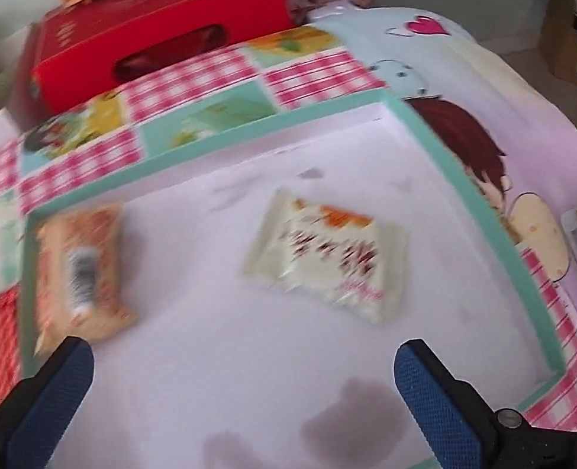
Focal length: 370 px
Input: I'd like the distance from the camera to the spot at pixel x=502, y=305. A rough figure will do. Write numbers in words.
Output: one hundred ninety-seven millimetres
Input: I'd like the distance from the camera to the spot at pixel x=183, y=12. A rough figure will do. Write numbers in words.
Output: three hundred seventy-five millimetres
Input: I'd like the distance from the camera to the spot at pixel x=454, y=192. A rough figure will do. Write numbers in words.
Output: two hundred twenty-seven millimetres
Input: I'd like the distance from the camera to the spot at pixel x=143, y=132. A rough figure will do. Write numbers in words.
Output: two hundred ninety-two millimetres
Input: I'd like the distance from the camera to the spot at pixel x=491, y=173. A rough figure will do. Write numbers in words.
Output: two hundred forty-six millimetres
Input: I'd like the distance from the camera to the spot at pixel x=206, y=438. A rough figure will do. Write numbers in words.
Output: one hundred seventy-four millimetres
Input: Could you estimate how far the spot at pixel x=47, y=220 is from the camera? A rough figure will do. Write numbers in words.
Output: two hundred eleven millimetres
